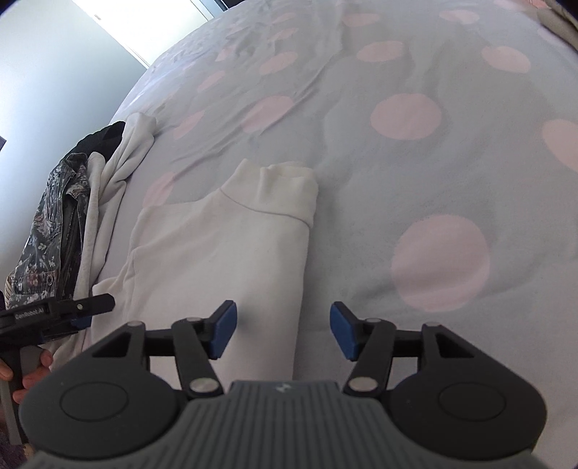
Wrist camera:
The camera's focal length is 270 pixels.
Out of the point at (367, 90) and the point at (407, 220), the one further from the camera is the point at (367, 90).
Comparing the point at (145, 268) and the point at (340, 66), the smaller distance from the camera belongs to the point at (145, 268).
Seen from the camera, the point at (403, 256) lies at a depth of 17.3cm.
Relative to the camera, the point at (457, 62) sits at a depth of 21.3cm.
